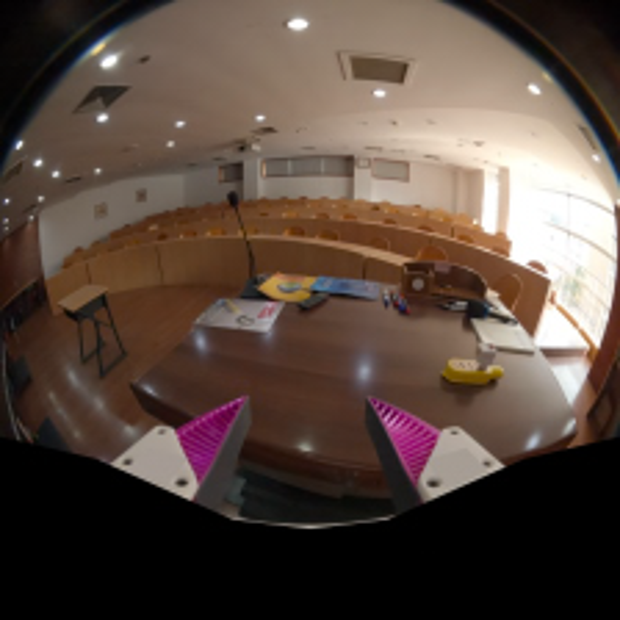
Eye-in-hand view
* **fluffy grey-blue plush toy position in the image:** no fluffy grey-blue plush toy in this image
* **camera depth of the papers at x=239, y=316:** 0.8 meters
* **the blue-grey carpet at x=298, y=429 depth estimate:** not visible
